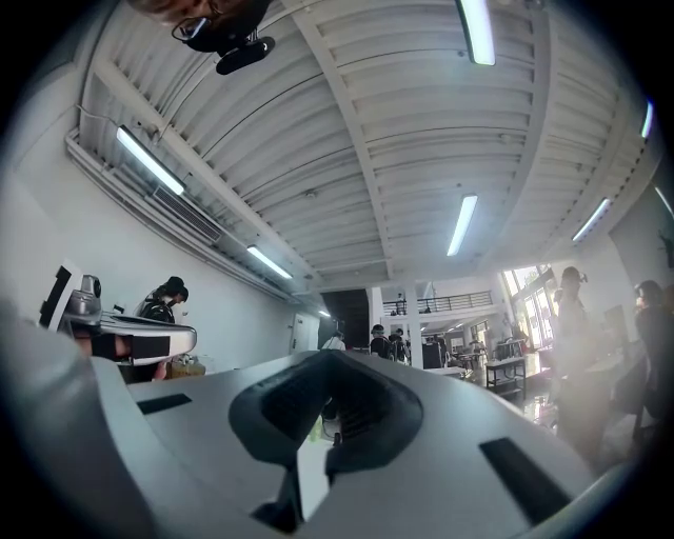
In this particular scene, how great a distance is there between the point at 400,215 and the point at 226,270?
3.285 meters

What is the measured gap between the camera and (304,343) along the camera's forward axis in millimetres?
5295

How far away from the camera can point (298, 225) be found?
230.8cm

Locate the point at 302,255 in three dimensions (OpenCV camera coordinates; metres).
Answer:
(-0.620, -0.334, 3.030)

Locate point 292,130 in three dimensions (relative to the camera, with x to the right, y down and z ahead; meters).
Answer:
(-0.389, -1.305, 1.140)

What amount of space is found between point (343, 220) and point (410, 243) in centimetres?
121.1

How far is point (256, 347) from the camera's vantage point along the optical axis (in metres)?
3.435

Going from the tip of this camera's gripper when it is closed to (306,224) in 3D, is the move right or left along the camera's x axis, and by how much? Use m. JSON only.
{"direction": "left", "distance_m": 0.406}

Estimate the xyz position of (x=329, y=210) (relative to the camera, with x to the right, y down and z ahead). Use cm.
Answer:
(-7.5, -82.5, 201.2)

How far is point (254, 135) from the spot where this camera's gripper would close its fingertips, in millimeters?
1888

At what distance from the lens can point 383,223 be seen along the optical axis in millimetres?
1967

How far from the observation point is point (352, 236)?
96.87 inches

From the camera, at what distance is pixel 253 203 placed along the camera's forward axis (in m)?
1.921

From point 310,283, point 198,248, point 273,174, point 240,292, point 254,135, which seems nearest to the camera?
point 254,135

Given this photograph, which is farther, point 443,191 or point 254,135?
point 443,191

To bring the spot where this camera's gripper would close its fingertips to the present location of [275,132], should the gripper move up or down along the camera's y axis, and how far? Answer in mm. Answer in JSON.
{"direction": "up", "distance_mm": 1365}

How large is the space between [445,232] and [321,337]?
10.934ft

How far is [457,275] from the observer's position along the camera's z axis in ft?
9.484

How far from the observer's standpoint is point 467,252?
251.5cm

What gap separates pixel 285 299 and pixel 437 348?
398.7 centimetres

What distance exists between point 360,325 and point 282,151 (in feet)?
13.417

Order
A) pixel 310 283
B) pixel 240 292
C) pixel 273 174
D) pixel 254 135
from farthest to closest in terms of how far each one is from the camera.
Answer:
pixel 310 283 → pixel 240 292 → pixel 273 174 → pixel 254 135

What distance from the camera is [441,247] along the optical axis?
2499 mm

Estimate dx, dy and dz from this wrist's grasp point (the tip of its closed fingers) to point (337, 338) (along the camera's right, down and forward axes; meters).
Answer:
(0.053, 1.072, 2.486)

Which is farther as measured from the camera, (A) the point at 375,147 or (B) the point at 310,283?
(B) the point at 310,283

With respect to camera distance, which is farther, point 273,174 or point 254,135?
point 273,174

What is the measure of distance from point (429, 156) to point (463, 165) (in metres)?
0.435
